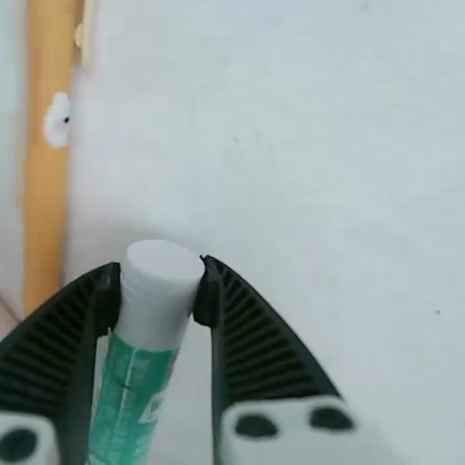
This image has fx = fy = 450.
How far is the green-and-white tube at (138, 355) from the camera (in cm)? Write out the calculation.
Physical size ~ 1.9 cm
Opposite edges: (110, 347), (173, 366)
Size in pixels = sqrt((173 - 110)**2 + (366 - 347)**2) = 66 px
Depth = focal length * physical size / size in pixels = 450 * 1.9 / 66 = 13.0 cm
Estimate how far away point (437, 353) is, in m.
0.142
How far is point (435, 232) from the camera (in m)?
0.124
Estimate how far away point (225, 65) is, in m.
0.107
